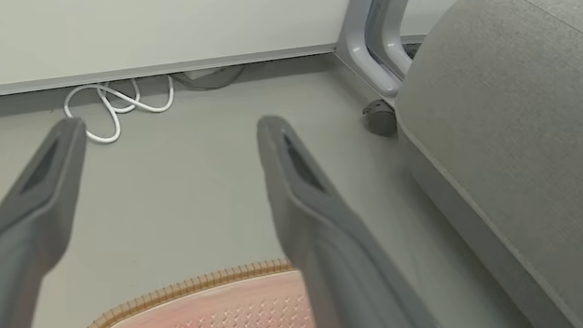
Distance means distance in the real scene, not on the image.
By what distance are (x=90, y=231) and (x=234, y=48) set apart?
39.4 centimetres

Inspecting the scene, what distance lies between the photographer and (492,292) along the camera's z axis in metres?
0.660

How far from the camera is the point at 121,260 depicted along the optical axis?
1.856 feet

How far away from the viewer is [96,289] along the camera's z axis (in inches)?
20.98

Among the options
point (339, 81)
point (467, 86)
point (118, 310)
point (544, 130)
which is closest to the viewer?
point (118, 310)

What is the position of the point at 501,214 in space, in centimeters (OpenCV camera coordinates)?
(21.8, 5.1, 55.0)

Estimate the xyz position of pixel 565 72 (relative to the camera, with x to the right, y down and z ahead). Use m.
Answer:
(0.250, -0.087, 0.469)

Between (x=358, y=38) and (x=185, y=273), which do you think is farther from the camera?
(x=358, y=38)

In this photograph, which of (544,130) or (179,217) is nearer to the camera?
(544,130)

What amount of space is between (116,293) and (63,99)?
0.384 metres

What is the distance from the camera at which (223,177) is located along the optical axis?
0.696 m

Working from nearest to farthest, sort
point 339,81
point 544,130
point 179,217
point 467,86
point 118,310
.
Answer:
point 118,310, point 544,130, point 467,86, point 179,217, point 339,81

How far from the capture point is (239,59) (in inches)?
31.60

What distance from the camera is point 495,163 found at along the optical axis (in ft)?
1.787

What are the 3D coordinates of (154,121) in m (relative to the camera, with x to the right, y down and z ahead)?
(-0.230, -0.069, 0.745)

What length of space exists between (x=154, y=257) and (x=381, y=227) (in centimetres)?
32.0

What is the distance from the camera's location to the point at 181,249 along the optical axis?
598 millimetres

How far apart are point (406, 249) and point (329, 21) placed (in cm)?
41.0

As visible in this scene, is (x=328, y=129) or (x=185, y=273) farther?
(x=328, y=129)

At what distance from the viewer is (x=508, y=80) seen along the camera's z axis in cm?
51.3

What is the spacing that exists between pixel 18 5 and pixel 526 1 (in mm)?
626

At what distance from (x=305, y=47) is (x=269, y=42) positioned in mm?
80

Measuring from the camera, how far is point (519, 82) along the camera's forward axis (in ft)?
1.651
